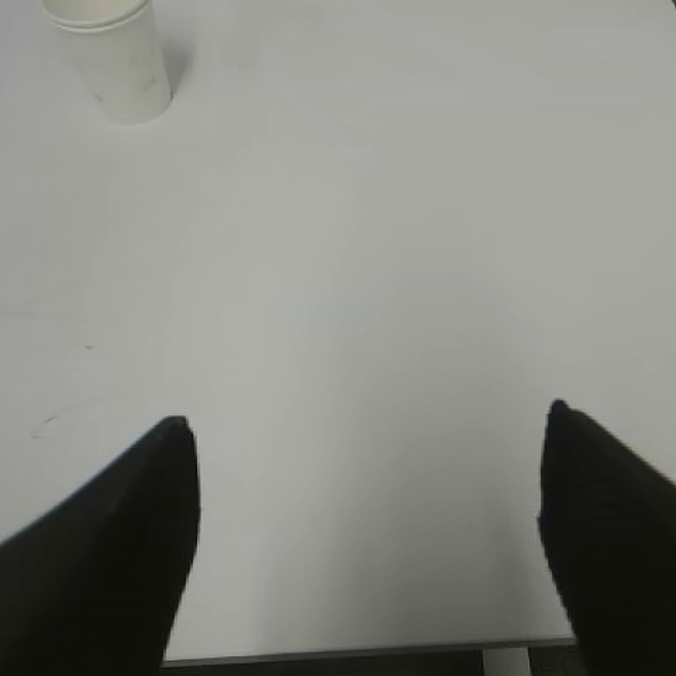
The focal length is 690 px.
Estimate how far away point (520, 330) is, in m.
0.397
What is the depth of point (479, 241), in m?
0.436
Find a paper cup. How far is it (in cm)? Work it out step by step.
Location: (111, 57)
Edges: (75, 65), (161, 45)
Apparent size = √((161 − 75)² + (65 − 45)²) = 88 px
Physical size ≈ 5.9 cm
Distance = focal length × physical size / apparent size = 690 × 5.9 / 88 = 46.3 cm
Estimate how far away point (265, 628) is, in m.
0.309
